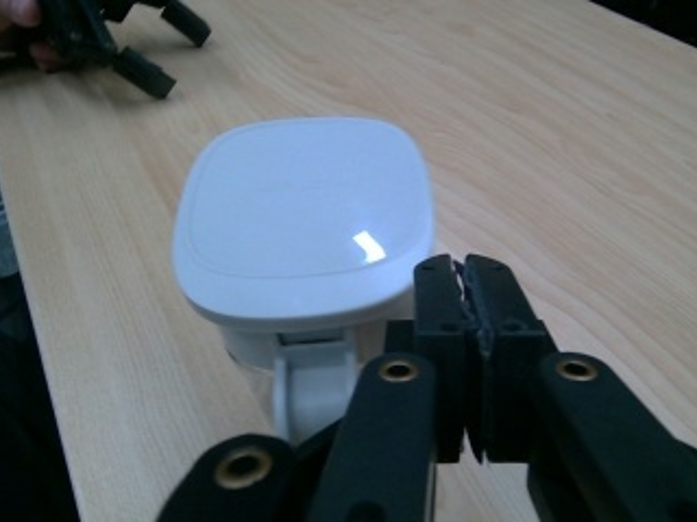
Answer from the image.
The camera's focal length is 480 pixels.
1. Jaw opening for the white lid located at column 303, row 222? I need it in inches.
Somewhere near 3.1 inches.
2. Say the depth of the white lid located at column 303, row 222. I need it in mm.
Approximately 145 millimetres.
